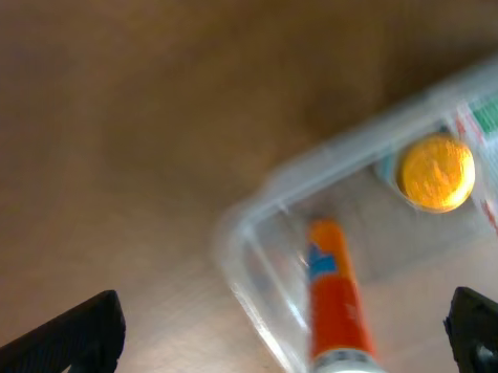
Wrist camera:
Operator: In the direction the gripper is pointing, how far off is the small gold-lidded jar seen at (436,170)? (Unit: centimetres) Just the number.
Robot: 9.8
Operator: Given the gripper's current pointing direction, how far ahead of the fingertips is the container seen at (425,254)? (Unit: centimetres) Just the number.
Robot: 13.6
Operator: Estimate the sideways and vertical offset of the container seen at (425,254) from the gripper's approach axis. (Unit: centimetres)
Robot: 10.2 right / 8.4 down
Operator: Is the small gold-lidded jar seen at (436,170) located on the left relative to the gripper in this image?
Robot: no
